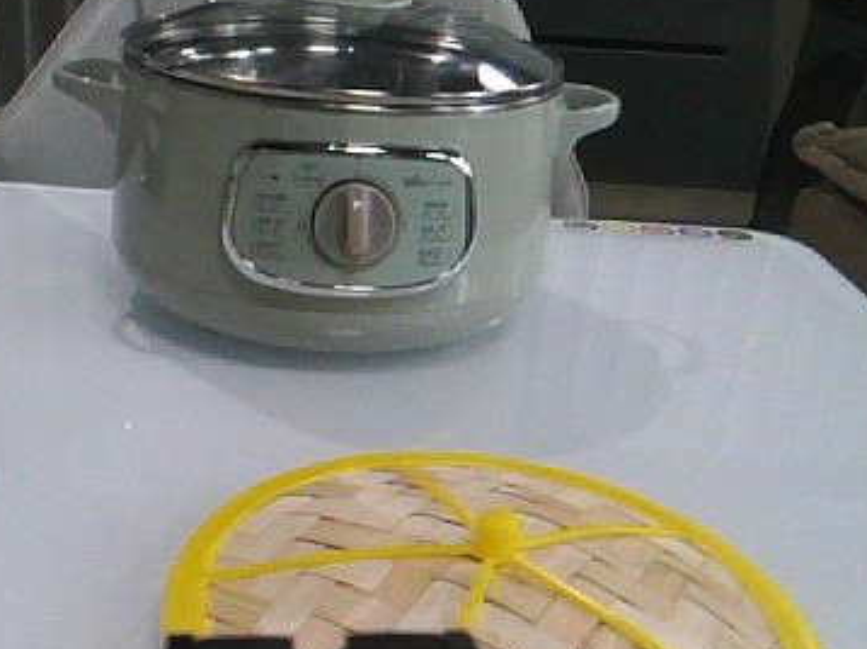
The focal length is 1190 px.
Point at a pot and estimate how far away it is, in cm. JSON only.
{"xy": [345, 151], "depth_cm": 55.6}
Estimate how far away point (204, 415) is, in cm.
56.9
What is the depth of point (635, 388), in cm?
63.2
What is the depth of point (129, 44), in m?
0.630
